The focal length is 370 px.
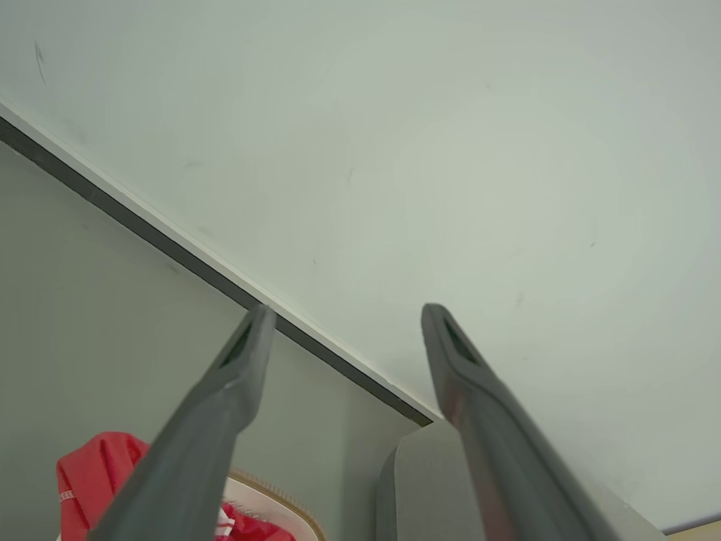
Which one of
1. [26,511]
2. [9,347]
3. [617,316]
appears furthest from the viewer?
[617,316]

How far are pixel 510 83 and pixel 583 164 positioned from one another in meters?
0.19

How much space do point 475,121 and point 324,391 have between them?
0.62m

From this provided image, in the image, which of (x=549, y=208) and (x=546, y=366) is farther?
(x=546, y=366)

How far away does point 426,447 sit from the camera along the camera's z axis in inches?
25.58

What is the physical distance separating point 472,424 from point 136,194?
2.433ft

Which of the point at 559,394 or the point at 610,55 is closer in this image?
the point at 610,55

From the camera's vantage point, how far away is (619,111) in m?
0.57

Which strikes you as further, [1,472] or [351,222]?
[351,222]

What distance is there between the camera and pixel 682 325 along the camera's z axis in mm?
789

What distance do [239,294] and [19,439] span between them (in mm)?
436

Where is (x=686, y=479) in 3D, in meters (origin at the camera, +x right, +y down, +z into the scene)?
(1.032, 0.659, 1.133)

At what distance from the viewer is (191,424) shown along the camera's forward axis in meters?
0.07

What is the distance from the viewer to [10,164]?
57.5cm

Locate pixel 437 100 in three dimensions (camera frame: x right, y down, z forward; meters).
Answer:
(0.115, -0.254, 0.564)

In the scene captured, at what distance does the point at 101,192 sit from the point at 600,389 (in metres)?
1.18

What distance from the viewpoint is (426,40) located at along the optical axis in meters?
0.52

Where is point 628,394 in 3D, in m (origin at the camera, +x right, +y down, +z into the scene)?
(0.665, 0.309, 0.915)

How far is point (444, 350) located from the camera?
0.09 meters

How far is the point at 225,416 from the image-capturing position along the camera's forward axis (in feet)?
0.24

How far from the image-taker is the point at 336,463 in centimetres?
71.8

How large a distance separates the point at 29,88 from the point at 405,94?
600mm

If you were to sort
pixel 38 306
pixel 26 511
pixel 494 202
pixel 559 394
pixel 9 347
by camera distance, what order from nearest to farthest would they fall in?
pixel 26 511 → pixel 9 347 → pixel 38 306 → pixel 494 202 → pixel 559 394
